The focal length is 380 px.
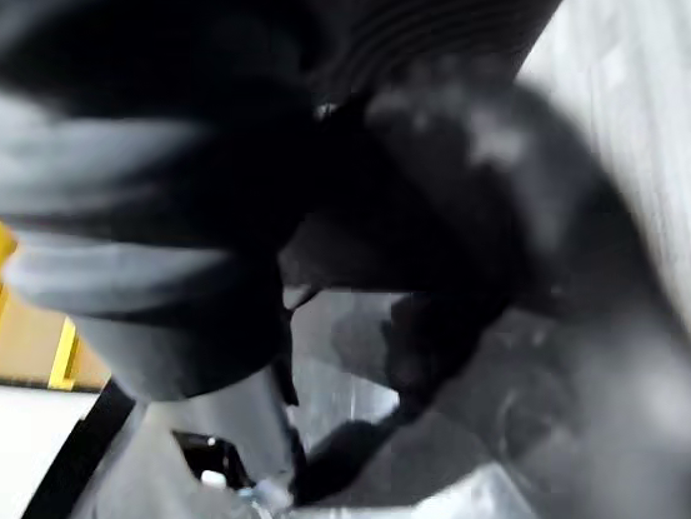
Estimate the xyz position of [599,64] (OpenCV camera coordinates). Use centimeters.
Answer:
(47.0, -36.0, 73.0)

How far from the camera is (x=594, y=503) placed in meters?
0.067

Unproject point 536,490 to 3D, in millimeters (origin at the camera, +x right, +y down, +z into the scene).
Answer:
(36, 44, 69)

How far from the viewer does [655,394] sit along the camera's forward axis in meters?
0.082

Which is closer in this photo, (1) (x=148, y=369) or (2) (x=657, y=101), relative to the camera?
(1) (x=148, y=369)

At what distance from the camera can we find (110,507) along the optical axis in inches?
4.18

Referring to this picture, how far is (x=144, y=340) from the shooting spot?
58 millimetres

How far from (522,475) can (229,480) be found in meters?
0.061

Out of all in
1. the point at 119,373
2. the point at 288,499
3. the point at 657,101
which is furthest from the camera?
the point at 657,101

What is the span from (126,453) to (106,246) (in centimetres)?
9.9

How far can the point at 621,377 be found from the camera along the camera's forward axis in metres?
0.081

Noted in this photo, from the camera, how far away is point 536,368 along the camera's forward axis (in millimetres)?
90

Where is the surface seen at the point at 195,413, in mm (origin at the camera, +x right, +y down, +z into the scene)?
(-29, 29, 69)

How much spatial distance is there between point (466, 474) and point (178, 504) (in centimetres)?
8.0

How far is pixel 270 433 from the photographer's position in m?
0.078

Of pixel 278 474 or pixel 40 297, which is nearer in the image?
pixel 40 297

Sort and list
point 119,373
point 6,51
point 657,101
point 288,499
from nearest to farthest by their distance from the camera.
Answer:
point 6,51
point 119,373
point 288,499
point 657,101

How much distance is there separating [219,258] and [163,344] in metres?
0.018

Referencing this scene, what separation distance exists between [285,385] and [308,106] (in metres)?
0.056

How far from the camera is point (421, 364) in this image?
102 millimetres

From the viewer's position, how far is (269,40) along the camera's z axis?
67mm

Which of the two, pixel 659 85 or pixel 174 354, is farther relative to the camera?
pixel 659 85
